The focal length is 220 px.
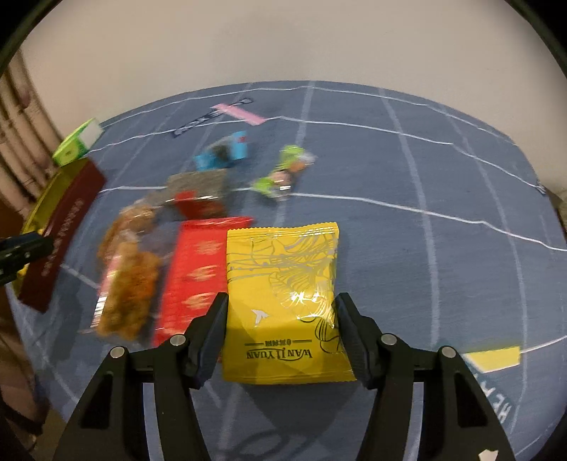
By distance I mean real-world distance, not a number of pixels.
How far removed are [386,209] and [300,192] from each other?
7.5 cm

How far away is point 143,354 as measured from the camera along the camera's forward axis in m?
0.06

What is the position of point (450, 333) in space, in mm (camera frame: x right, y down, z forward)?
(120, 66, 111)

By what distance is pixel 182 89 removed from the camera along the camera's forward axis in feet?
1.21

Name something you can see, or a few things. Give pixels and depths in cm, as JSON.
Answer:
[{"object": "blue checked tablecloth", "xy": [425, 248], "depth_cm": 14.6}, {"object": "yellow snack bag", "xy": [284, 298], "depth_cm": 10.8}, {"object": "red pack", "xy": [198, 273], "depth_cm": 14.0}]

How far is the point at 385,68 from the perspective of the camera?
0.871ft

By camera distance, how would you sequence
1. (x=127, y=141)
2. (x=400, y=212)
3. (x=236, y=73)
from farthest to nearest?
(x=236, y=73) → (x=127, y=141) → (x=400, y=212)

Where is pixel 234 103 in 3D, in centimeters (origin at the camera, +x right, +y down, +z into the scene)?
(-7.8, -22.0, 29.6)

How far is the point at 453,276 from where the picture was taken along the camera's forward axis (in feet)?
0.43

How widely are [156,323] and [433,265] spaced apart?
0.22 m

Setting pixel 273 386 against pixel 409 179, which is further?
pixel 409 179

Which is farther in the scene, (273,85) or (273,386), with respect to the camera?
(273,85)

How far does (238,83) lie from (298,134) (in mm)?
254

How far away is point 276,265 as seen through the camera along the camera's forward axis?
12.2 centimetres

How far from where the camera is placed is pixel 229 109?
0.937ft

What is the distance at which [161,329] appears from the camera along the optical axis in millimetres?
120

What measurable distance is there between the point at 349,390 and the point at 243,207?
159 mm

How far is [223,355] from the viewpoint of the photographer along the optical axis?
95 millimetres
